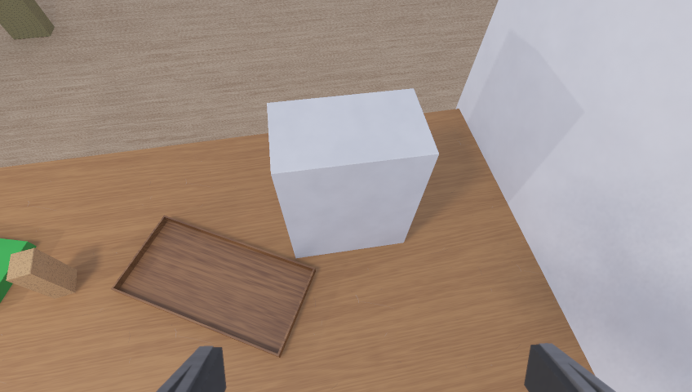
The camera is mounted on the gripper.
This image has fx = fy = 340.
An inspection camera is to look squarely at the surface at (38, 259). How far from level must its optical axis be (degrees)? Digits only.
0

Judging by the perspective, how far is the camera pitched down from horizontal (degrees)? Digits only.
58

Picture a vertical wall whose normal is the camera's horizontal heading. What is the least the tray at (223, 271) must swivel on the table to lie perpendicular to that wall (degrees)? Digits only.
72

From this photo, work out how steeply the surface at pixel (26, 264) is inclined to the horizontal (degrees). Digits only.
1

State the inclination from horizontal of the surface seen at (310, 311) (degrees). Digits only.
0

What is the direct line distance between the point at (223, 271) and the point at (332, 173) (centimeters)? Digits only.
28.6

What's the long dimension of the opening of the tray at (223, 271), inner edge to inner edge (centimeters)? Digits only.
26.9

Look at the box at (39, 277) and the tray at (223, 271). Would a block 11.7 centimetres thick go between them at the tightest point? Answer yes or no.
No.

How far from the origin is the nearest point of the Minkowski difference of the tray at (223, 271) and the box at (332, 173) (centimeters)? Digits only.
0.9

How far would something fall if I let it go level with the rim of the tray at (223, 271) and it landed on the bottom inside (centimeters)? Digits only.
1.3

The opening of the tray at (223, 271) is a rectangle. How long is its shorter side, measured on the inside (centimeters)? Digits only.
12.8

